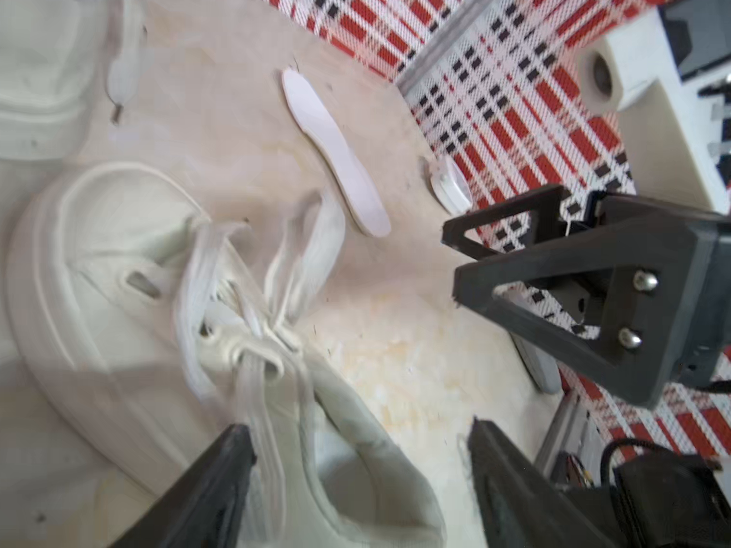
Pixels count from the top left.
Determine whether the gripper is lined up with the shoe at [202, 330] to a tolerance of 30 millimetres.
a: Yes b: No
b
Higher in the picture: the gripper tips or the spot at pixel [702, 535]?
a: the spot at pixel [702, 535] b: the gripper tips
b
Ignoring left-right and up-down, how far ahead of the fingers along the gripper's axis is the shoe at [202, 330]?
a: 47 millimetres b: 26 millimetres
a
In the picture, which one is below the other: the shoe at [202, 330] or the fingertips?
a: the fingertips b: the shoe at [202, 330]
a
